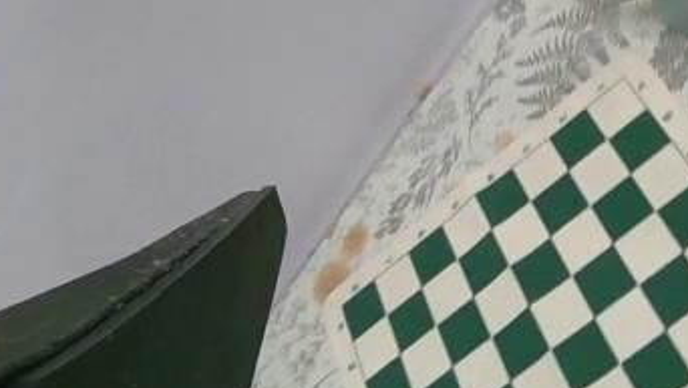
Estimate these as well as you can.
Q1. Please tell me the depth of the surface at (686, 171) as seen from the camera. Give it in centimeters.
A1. 55.7

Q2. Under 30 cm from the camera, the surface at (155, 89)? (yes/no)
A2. no

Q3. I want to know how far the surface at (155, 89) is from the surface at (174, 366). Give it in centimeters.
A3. 58.1

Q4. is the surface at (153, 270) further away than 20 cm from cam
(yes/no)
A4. no

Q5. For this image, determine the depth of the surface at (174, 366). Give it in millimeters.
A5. 109

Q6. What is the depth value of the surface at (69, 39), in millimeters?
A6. 626

